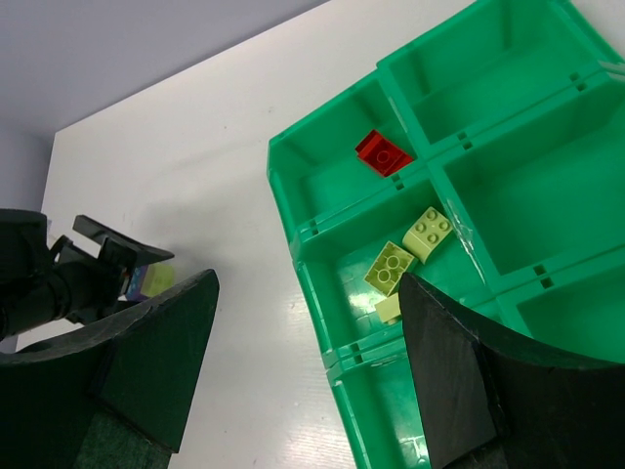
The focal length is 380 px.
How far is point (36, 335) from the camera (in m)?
0.68
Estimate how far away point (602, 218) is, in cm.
31.7
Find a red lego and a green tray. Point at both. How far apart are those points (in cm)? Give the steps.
Red lego: pixel (381, 155), depth ~ 38.4 cm
Green tray: pixel (513, 183), depth ~ 35.6 cm
Difference in the image plane ~ 12.3 cm
Depth difference = 38.4 - 35.6 = 2.8 cm
Total distance = sqrt(difference in the image plane**2 + depth difference**2) = sqrt(12.3**2 + 2.8**2) = 12.6 cm
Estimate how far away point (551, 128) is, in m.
0.31
